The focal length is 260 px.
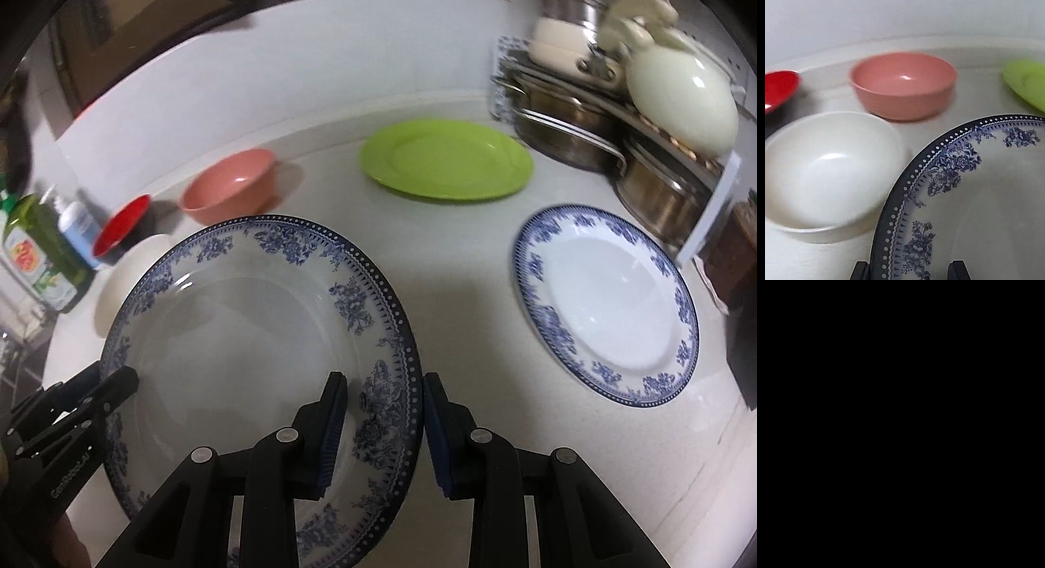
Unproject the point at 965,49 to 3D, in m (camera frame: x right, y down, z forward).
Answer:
(0.102, -0.163, 0.430)

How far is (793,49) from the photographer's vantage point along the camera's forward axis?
350 millimetres

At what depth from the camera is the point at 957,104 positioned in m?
0.35

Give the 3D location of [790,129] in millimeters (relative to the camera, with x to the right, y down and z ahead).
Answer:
(-106, -14, 228)

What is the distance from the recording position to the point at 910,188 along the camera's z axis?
13.4 cm

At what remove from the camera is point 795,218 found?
0.20 m

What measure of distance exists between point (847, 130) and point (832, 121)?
0.054 ft

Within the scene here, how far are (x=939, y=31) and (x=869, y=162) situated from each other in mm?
283

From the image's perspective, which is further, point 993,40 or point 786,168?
point 993,40

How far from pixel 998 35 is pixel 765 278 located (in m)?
0.51

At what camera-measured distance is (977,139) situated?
16.3 cm

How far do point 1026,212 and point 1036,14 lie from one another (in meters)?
0.46

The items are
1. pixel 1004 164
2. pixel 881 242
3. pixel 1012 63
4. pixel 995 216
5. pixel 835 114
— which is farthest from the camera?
pixel 1012 63

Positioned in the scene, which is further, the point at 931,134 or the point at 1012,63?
the point at 1012,63

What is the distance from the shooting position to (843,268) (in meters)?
0.18

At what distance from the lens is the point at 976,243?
0.12 metres

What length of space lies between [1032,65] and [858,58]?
31.8 cm

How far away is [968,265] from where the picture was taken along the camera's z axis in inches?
4.60

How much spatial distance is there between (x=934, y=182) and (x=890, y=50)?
310mm

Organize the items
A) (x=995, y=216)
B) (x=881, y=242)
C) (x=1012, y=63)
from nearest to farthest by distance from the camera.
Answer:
1. (x=881, y=242)
2. (x=995, y=216)
3. (x=1012, y=63)

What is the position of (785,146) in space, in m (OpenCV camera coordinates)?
(-0.110, 0.001, 0.224)

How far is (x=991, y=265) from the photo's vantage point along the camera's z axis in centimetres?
11.8

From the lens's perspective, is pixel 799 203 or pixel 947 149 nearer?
pixel 947 149
